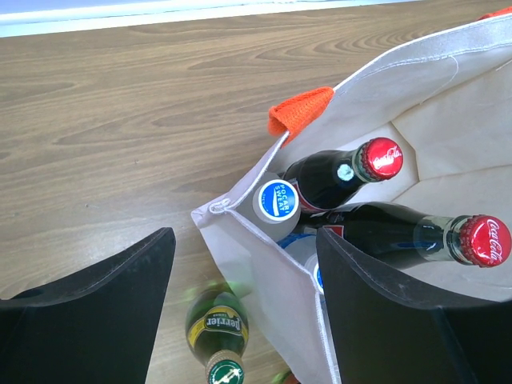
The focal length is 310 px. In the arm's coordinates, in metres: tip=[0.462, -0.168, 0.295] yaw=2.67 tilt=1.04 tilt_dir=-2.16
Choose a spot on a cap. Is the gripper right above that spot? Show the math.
Cap: at (486, 242)
Spot straight below the gripper: (237, 236)
Error right in the image ~ 0.123 m
Error up in the image ~ -0.004 m
Image right, in the arm's axes = (cos(yaw), sin(yaw)) = (cos(2.67), sin(2.67)) = (-0.891, 0.454)
Image up, in the arm's axes = (-sin(yaw), cos(yaw)) = (-0.454, -0.891)
Move = error right * image right + error up * image up = 0.123 * (-0.891, 0.454) + (-0.004) * (-0.454, -0.891) = (-0.108, 0.059) m
Goal = tip + move = (0.462, -0.168) + (-0.108, 0.059) = (0.354, -0.109) m
Distance to move = sqrt((-0.108)**2 + 0.059**2) = 0.123 m
Lined up (within 0.02 m)? 0.123 >= 0.02, so no
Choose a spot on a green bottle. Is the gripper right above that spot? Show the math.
Green bottle: at (216, 327)
Spot straight below the gripper: (237, 236)
Error right in the image ~ -0.003 m
Error up in the image ~ -0.077 m
Image right, in the arm's axes = (cos(yaw), sin(yaw)) = (cos(2.67), sin(2.67)) = (-0.891, 0.454)
Image up, in the arm's axes = (-sin(yaw), cos(yaw)) = (-0.454, -0.891)
Move = error right * image right + error up * image up = -0.003 * (-0.891, 0.454) + (-0.077) * (-0.454, -0.891) = (0.038, 0.067) m
Goal = tip + move = (0.462, -0.168) + (0.038, 0.067) = (0.500, -0.101) m
Distance to move = sqrt(0.038**2 + 0.067**2) = 0.077 m
Lined up (within 0.02 m)? 0.077 >= 0.02, so no
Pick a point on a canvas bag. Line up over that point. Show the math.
Canvas bag: at (456, 158)
Spot straight below the gripper: (237, 236)
Error right in the image ~ 0.284 m
Error up in the image ~ 0.098 m
Image right, in the arm's axes = (cos(yaw), sin(yaw)) = (cos(2.67), sin(2.67)) = (-0.891, 0.454)
Image up, in the arm's axes = (-sin(yaw), cos(yaw)) = (-0.454, -0.891)
Move = error right * image right + error up * image up = 0.284 * (-0.891, 0.454) + 0.098 * (-0.454, -0.891) = (-0.298, 0.042) m
Goal = tip + move = (0.462, -0.168) + (-0.298, 0.042) = (0.164, -0.126) m
Distance to move = sqrt((-0.298)**2 + 0.042**2) = 0.301 m
Lined up before moving (within 0.02 m)? 0.301 >= 0.02, so no
